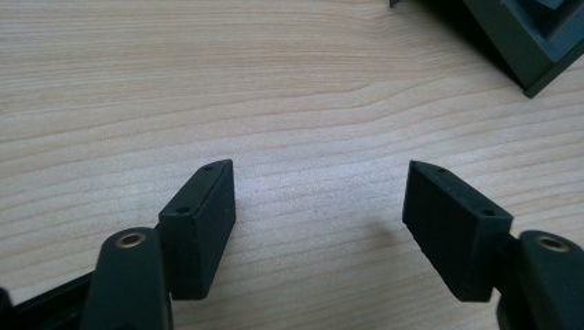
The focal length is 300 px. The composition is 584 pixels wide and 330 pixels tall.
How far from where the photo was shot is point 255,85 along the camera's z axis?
0.450 feet

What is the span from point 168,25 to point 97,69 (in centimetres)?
4.1

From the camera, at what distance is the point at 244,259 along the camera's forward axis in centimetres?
10.1

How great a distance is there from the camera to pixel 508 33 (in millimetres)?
145

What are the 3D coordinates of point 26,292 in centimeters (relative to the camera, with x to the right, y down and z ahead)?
(-8.0, 3.9, 9.0)

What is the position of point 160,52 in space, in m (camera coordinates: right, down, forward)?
(-0.062, -0.053, 0.141)

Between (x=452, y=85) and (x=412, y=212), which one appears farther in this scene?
(x=452, y=85)

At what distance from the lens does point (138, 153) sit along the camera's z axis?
4.55 inches

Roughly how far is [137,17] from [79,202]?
0.10 metres

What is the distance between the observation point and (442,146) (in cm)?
13.2

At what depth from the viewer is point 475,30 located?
0.571ft

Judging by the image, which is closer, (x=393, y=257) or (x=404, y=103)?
(x=393, y=257)

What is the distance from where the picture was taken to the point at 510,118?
0.472ft

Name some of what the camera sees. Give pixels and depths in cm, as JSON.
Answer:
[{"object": "basket", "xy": [524, 41], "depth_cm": 14.2}]

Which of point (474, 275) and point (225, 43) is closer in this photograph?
point (474, 275)

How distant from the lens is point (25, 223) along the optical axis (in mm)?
99

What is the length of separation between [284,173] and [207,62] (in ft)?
0.22

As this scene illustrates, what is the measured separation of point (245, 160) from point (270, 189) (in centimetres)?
1.6
